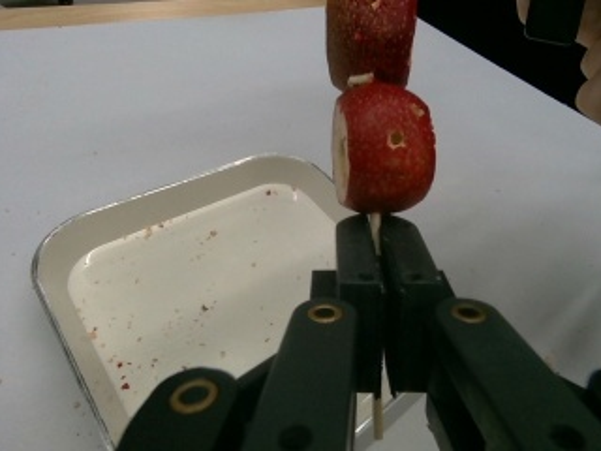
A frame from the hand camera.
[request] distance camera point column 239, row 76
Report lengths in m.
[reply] Approximately 0.347 metres
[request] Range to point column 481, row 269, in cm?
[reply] Approximately 23.4 centimetres
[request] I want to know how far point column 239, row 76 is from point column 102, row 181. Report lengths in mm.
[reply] Approximately 160 millimetres
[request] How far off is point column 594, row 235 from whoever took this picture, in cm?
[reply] Approximately 27.1 centimetres
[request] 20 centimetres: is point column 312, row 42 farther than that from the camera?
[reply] Yes
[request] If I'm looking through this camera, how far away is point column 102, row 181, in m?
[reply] Approximately 0.239 metres
